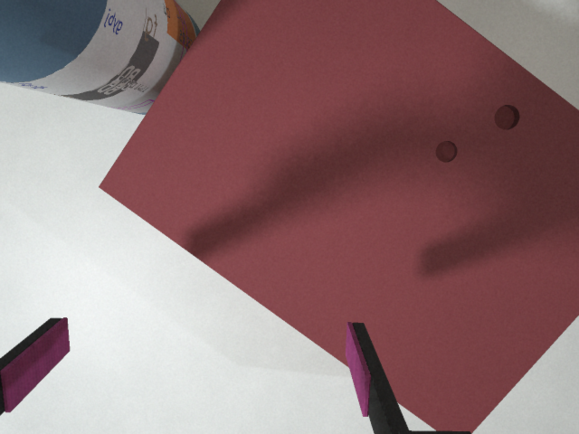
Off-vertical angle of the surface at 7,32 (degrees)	24
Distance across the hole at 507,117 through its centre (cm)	1
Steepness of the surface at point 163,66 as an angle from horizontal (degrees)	90
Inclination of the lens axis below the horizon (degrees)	81
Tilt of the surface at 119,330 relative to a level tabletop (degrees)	0
